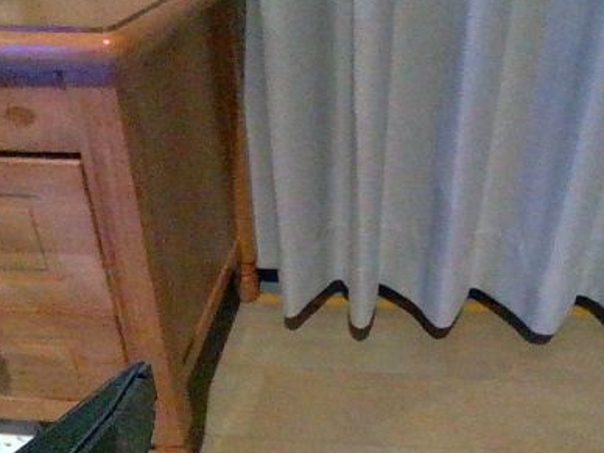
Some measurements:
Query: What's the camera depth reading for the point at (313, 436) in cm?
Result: I'd say 76.2 centimetres.
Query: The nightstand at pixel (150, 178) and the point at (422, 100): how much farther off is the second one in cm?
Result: Approximately 25.8 centimetres.
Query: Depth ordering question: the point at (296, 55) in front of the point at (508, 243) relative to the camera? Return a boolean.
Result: true
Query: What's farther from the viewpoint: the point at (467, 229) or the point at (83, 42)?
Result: The point at (467, 229).
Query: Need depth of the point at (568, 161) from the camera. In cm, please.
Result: Roughly 72.7 centimetres.
